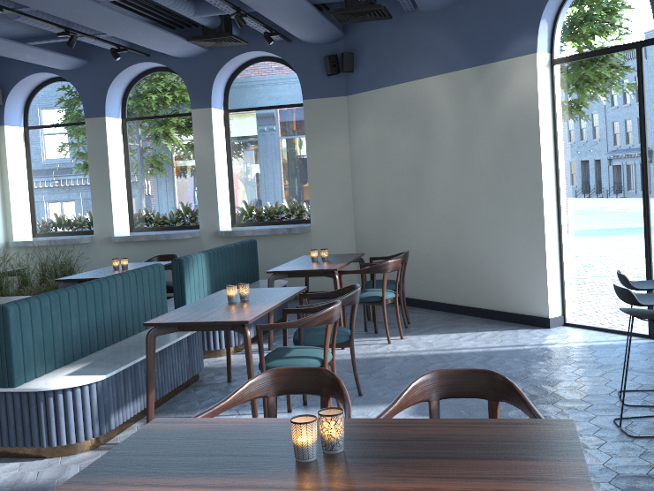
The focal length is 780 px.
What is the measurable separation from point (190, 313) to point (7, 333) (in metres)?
1.12

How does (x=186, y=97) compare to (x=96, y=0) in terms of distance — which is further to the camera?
(x=186, y=97)

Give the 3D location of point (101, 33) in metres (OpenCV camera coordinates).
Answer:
(-2.69, -2.53, 9.30)

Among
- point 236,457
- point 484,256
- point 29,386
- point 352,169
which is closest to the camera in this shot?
point 236,457

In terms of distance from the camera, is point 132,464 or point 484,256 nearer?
point 132,464

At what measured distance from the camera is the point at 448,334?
7707 millimetres

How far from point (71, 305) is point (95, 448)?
3.29ft

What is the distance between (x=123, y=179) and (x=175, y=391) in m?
6.10

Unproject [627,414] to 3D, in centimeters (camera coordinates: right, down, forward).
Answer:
(187, 105, 490)

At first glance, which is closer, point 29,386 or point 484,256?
point 29,386

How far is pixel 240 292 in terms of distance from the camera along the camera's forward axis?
5616 mm

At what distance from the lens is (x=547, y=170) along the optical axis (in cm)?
760

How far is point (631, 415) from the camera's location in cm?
487

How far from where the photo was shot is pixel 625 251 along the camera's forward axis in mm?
7092

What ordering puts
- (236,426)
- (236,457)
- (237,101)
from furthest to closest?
1. (237,101)
2. (236,426)
3. (236,457)

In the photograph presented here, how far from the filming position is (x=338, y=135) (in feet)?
33.9

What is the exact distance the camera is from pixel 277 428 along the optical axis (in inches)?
103

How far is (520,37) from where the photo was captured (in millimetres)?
7613

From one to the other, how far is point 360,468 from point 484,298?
252 inches

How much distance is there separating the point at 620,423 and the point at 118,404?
10.2ft

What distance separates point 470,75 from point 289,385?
5744mm

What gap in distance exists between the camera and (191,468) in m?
2.30

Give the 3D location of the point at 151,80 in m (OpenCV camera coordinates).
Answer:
(-2.56, -2.40, 11.38)
